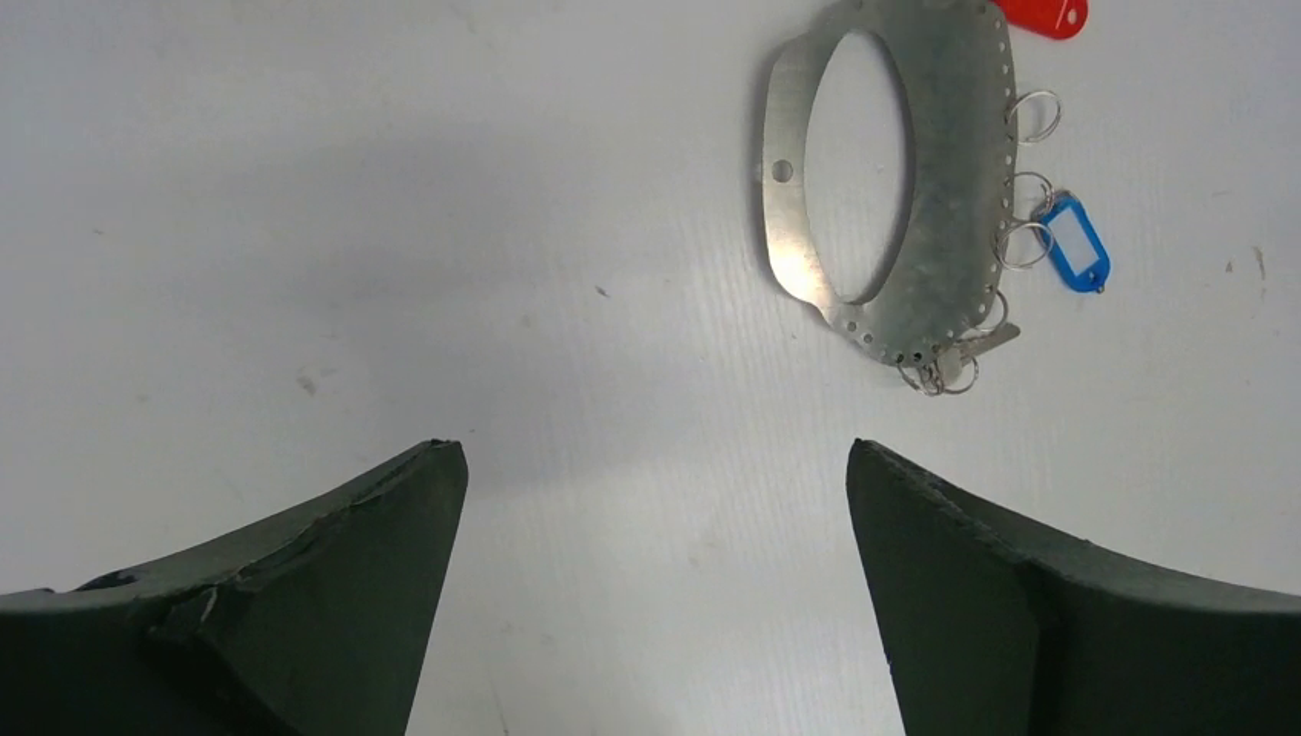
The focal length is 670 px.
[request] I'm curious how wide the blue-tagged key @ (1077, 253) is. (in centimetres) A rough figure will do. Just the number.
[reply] 2
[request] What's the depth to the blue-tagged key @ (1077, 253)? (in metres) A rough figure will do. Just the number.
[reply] 0.30
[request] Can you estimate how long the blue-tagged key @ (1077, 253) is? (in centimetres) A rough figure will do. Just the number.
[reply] 5
